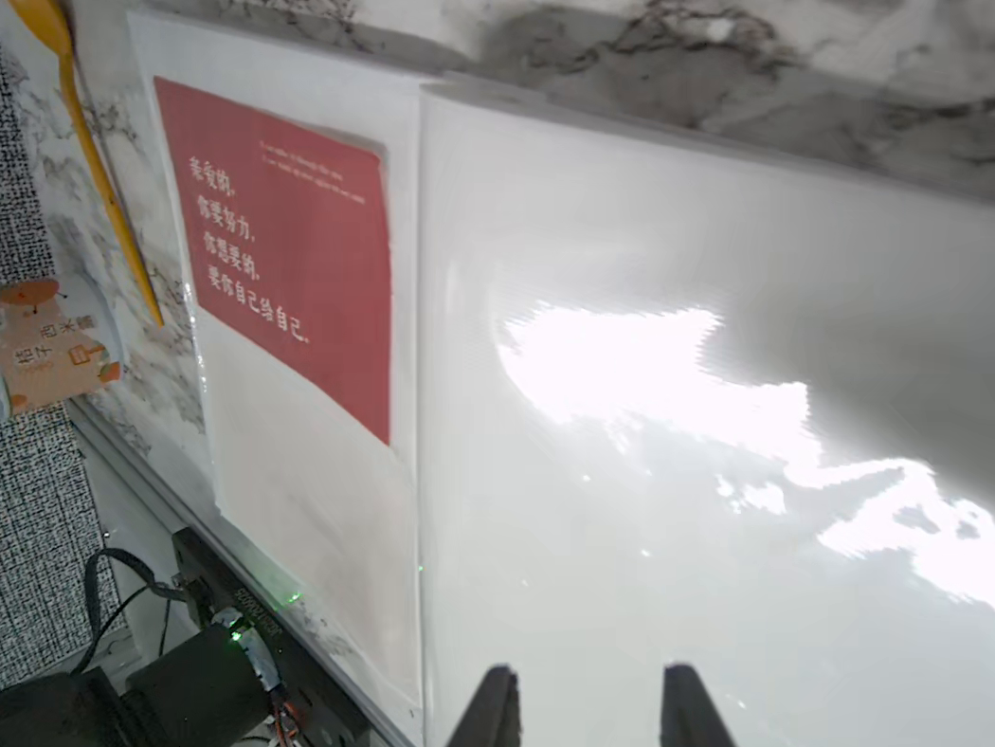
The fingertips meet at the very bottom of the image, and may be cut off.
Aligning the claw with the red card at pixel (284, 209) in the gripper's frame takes 0.111 m left and 0.028 m up.
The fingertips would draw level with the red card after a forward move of 0.159 m.
